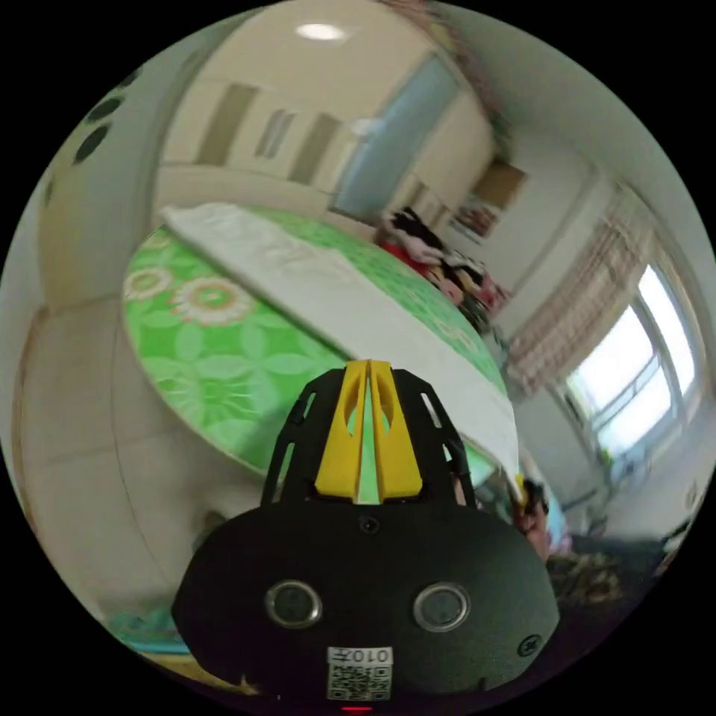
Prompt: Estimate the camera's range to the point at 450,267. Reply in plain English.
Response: The camera's distance to the point at 450,267 comes out to 1.77 m.

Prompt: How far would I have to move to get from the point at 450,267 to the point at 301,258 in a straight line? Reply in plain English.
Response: Going straight from the point at 450,267 to the point at 301,258 covers 1.82 m.

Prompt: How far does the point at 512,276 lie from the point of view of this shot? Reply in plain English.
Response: The point at 512,276 sits 1.78 m from the camera.

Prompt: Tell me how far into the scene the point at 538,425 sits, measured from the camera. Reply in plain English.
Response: The z-distance from the camera to the point at 538,425 is 1.79 m.

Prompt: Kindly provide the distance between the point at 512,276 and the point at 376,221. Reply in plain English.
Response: The Euclidean distance from the point at 512,276 to the point at 376,221 measures 1.57 m.

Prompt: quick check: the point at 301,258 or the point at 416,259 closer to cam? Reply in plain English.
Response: Comparing how far the point at 301,258 and the point at 416,259 are from the camera, the nearer is the point at 301,258.

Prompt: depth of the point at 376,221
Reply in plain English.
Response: Relative to the camera, the point at 376,221 sits at a depth of 1.39 m.

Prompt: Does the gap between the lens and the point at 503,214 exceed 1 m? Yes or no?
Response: Yes

